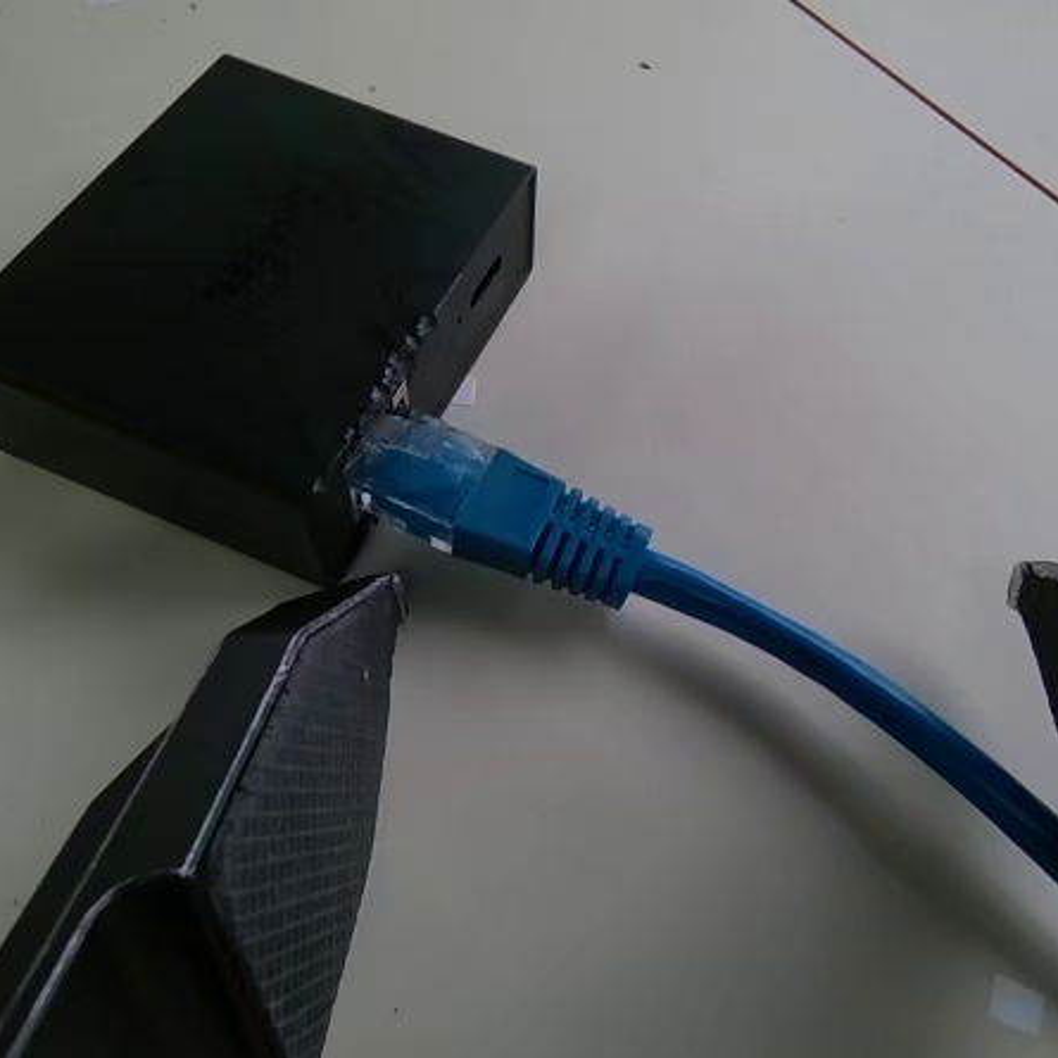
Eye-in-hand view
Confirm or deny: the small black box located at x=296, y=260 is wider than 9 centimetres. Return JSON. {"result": false}
